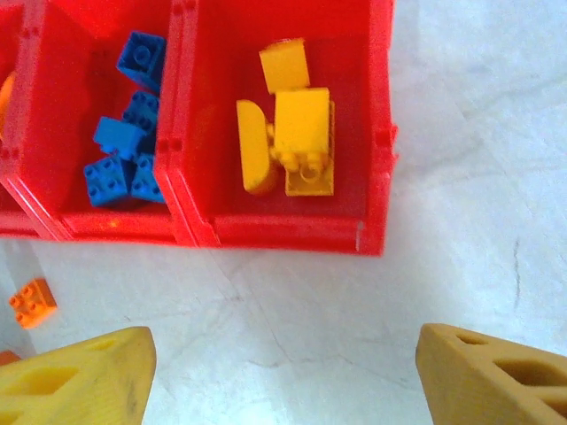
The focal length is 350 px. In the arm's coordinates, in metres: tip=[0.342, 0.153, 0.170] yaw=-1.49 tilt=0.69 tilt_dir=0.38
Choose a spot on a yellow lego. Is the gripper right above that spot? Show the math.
Yellow lego: at (284, 61)
Where the gripper would land: (337, 305)
Offset right in the image ~ -0.027 m
Offset up in the image ~ 0.169 m
Image right, in the arm's axes = (cos(yaw), sin(yaw)) = (cos(-1.49), sin(-1.49)) = (0.081, -0.997)
Image up, in the arm's axes = (-sin(yaw), cos(yaw)) = (0.997, 0.081)
Move = offset right * image right + offset up * image up = -0.027 * (0.081, -0.997) + 0.169 * (0.997, 0.081) = (0.166, 0.041) m
New position = tip + move = (0.342, 0.153) + (0.166, 0.041) = (0.508, 0.194) m
Distance to move = sqrt(0.166**2 + 0.041**2) = 0.171 m
Lined up (within 0.02 m)? 0.171 >= 0.02, so no
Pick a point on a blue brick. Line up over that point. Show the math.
Blue brick: at (109, 176)
Where the gripper would land: (337, 305)
Offset right in the image ~ -0.157 m
Offset up in the image ~ 0.092 m
Image right, in the arm's axes = (cos(yaw), sin(yaw)) = (cos(-1.49), sin(-1.49)) = (0.081, -0.997)
Image up, in the arm's axes = (-sin(yaw), cos(yaw)) = (0.997, 0.081)
Move = offset right * image right + offset up * image up = -0.157 * (0.081, -0.997) + 0.092 * (0.997, 0.081) = (0.079, 0.164) m
New position = tip + move = (0.342, 0.153) + (0.079, 0.164) = (0.421, 0.317) m
Distance to move = sqrt(0.079**2 + 0.164**2) = 0.182 m
Lined up before moving (within 0.02 m)? 0.182 >= 0.02, so no
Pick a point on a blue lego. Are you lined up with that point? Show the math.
Blue lego: at (143, 57)
Where the gripper would land: (337, 305)
Offset right in the image ~ -0.136 m
Offset up in the image ~ 0.184 m
Image right, in the arm's axes = (cos(yaw), sin(yaw)) = (cos(-1.49), sin(-1.49)) = (0.081, -0.997)
Image up, in the arm's axes = (-sin(yaw), cos(yaw)) = (0.997, 0.081)
Move = offset right * image right + offset up * image up = -0.136 * (0.081, -0.997) + 0.184 * (0.997, 0.081) = (0.172, 0.150) m
New position = tip + move = (0.342, 0.153) + (0.172, 0.150) = (0.514, 0.303) m
Distance to move = sqrt(0.172**2 + 0.150**2) = 0.228 m
Lined up (within 0.02 m)? 0.228 >= 0.02, so no
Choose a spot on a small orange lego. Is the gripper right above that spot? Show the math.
Small orange lego: at (34, 305)
Where the gripper would land: (337, 305)
Offset right in the image ~ -0.257 m
Offset up in the image ~ -0.002 m
Image right, in the arm's axes = (cos(yaw), sin(yaw)) = (cos(-1.49), sin(-1.49)) = (0.081, -0.997)
Image up, in the arm's axes = (-sin(yaw), cos(yaw)) = (0.997, 0.081)
Move = offset right * image right + offset up * image up = -0.257 * (0.081, -0.997) + (-0.002) * (0.997, 0.081) = (-0.023, 0.256) m
New position = tip + move = (0.342, 0.153) + (-0.023, 0.256) = (0.319, 0.409) m
Distance to move = sqrt((-0.023)**2 + 0.256**2) = 0.257 m
Lined up (within 0.02 m)? 0.257 >= 0.02, so no
